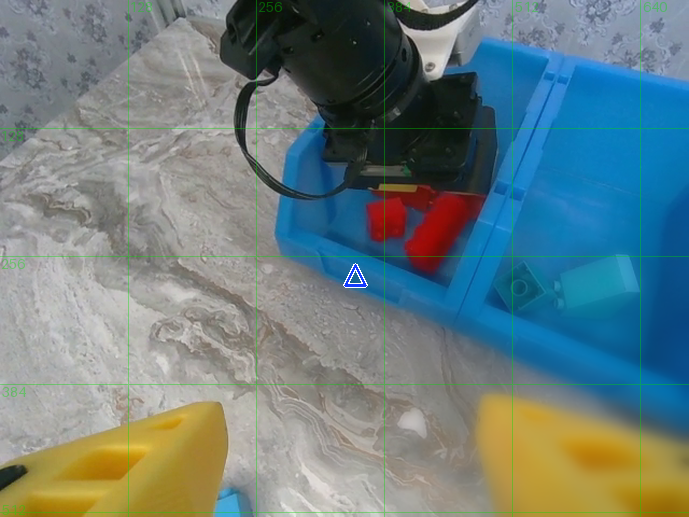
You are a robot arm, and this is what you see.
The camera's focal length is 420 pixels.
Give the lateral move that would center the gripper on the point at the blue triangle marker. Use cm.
0.7 centimeters to the right.
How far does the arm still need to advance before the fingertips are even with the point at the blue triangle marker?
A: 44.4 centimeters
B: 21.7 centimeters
B: 21.7 centimeters
